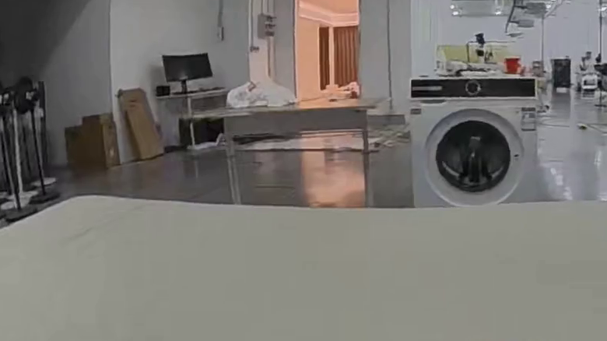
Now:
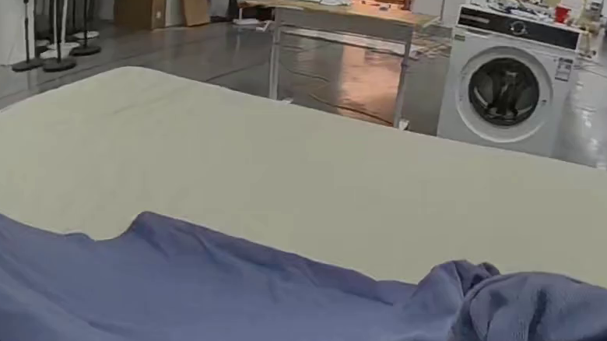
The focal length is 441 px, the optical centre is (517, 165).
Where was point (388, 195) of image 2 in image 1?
[379, 275]
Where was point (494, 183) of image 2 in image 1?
[494, 237]
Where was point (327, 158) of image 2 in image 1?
[300, 250]
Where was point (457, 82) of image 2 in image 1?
[423, 158]
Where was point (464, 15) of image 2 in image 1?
[416, 87]
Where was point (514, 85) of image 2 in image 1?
[481, 150]
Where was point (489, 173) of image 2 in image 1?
[485, 228]
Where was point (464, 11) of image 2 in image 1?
[414, 83]
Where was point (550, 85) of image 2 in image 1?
[518, 138]
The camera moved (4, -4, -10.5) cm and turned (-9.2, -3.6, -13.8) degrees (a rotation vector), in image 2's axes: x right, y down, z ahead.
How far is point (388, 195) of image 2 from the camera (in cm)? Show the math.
Same point in image 1: (379, 275)
Lens distortion: too large to triangulate
Estimated depth ~ 74.9 cm
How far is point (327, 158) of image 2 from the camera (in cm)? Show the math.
Same point in image 1: (300, 250)
Lens distortion: too large to triangulate
Estimated depth ~ 82.8 cm
